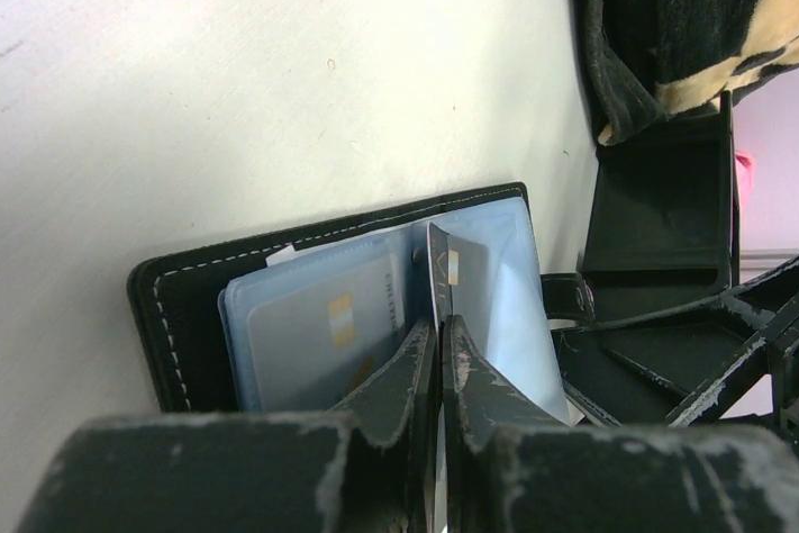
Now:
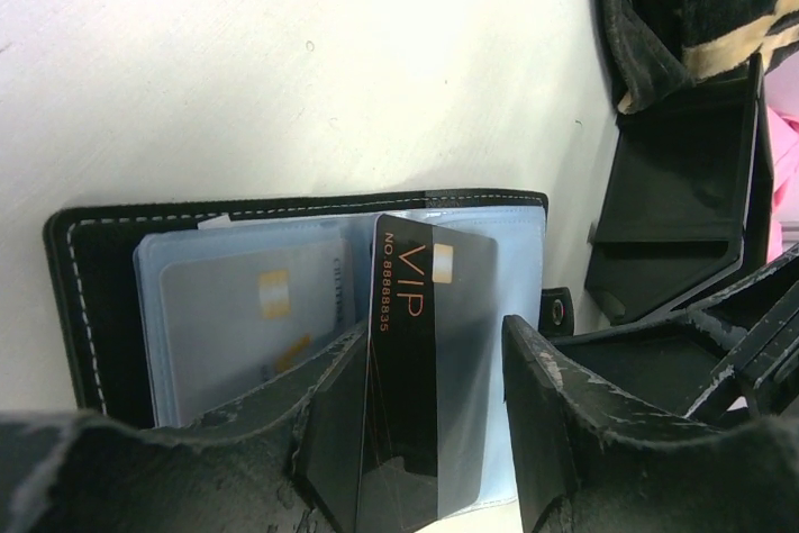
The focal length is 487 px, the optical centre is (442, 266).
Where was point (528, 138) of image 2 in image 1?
[525, 167]
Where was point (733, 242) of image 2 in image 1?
[721, 269]
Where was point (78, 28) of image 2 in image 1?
[97, 30]
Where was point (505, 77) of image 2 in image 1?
[504, 105]
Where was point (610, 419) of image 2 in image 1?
on the gripper
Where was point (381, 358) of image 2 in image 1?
moved
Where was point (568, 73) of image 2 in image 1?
[555, 105]
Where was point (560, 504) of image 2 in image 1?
on the gripper
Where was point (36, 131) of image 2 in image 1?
[46, 142]
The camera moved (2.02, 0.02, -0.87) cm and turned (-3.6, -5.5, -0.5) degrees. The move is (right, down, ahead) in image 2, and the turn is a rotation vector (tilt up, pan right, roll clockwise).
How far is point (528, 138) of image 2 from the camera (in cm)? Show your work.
Match in image 1: (525, 167)
Lens distortion: small
Without the rotation = (525, 167) rotated by (3.6, 5.5, 0.5) degrees = (577, 133)
Parallax in x = 577 - 528 = 49 px
Pixels from centre = 577 - 442 = 135 px
Depth = (focal length · move right - pixels from centre · move ahead) / parallax = (487 · 2.02 - 135 · (-0.87)) / 49 = (983.74 - (-117.45)) / 49 = 1101.19 / 49 = 22.5 cm
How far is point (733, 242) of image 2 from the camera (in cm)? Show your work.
Match in image 1: (721, 269)
Lens distortion: small
Without the rotation = (721, 269) rotated by (3.6, 5.5, 0.5) degrees = (788, 240)
Parallax in x = 788 - 733 = 55 px
Pixels from centre = 788 - 442 = 346 px
Depth = (focal length · move right - pixels from centre · move ahead) / parallax = (487 · 2.02 - 346 · (-0.87)) / 55 = (983.74 - (-301.02)) / 55 = 1284.76 / 55 = 23.4 cm
